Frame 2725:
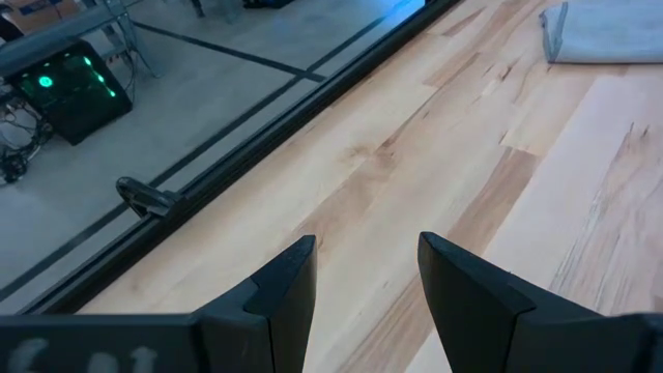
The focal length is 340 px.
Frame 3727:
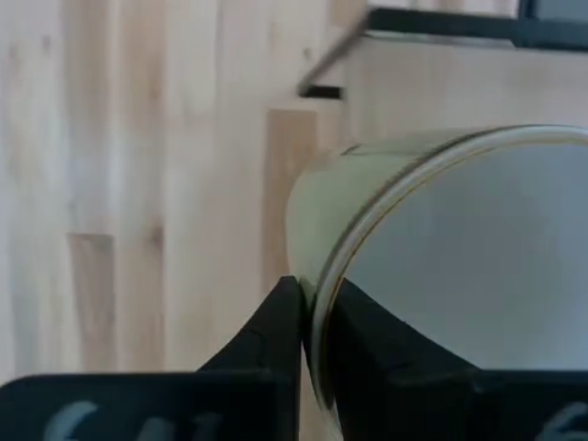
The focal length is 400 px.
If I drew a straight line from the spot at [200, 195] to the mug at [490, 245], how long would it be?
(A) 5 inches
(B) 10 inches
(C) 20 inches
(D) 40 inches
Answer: B
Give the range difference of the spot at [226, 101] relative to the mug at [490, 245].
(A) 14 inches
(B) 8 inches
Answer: B
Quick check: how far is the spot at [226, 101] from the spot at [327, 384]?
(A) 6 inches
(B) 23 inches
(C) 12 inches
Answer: C
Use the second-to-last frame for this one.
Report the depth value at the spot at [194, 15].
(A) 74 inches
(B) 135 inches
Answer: B
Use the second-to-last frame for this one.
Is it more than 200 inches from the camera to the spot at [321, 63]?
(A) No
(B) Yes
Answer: A
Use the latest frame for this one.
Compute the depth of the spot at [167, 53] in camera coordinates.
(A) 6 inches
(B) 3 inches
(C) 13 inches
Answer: C
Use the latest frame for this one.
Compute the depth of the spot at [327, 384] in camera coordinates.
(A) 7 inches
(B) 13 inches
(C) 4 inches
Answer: C
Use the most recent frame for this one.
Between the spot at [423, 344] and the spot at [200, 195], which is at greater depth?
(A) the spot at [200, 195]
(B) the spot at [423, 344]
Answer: A
